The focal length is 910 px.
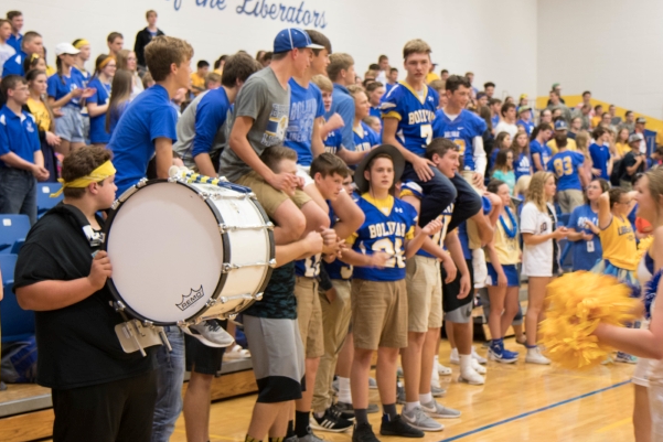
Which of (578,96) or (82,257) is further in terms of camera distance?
(578,96)

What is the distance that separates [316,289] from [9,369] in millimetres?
2200

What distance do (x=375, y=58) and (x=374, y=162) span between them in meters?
13.3

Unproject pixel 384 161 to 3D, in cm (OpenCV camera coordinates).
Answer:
(34, -39, 591)

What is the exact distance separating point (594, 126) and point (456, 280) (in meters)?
14.6

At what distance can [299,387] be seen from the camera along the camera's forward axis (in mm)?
4860

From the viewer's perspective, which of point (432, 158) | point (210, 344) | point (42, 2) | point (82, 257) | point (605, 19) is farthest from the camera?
point (605, 19)

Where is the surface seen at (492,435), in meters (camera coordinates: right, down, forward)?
(1.07, 1.43, 6.16)

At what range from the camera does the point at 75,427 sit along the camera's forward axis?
11.8ft

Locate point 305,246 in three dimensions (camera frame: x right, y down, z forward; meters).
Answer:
(-0.13, 0.13, 4.60)

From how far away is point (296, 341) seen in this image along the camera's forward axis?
16.2ft

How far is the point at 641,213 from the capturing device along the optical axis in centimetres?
435

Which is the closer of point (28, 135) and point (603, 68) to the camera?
point (28, 135)

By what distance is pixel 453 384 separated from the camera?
25.8 ft

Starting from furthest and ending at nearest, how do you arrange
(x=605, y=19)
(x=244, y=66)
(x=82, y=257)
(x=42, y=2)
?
(x=605, y=19) > (x=42, y=2) > (x=244, y=66) > (x=82, y=257)

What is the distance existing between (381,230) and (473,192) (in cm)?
143

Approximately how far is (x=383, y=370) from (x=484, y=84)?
15.2 metres

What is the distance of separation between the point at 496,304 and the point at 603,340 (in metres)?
5.64

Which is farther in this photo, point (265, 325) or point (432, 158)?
point (432, 158)

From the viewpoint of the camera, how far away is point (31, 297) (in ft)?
11.6

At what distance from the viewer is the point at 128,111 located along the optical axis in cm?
471

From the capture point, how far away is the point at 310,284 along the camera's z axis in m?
5.40

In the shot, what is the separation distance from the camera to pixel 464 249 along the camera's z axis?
833 centimetres
